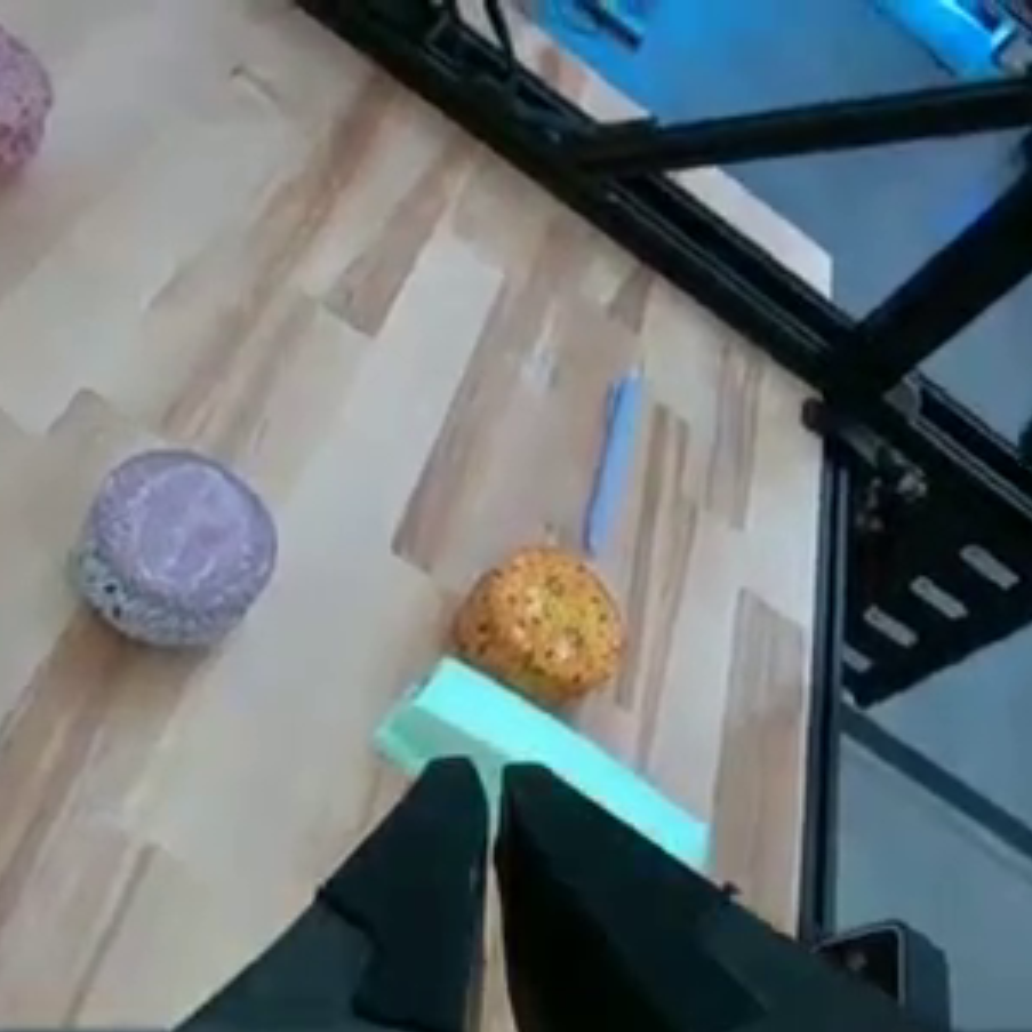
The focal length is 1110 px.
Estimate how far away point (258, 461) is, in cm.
47.4
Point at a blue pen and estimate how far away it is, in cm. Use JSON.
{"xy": [618, 440], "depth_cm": 61.2}
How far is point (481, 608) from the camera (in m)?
0.45
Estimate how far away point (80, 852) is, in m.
0.35
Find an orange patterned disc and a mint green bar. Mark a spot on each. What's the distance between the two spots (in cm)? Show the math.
Orange patterned disc: pixel (536, 618), depth: about 44.9 cm
Mint green bar: pixel (461, 718), depth: about 40.6 cm
Offset across the image: about 4.9 cm
Depth offset = 44.9 - 40.6 = 4.3 cm
Total distance = sqrt(offset across the image^2 + depth offset^2) = sqrt(4.9^2 + 4.3^2) = 6.5 cm
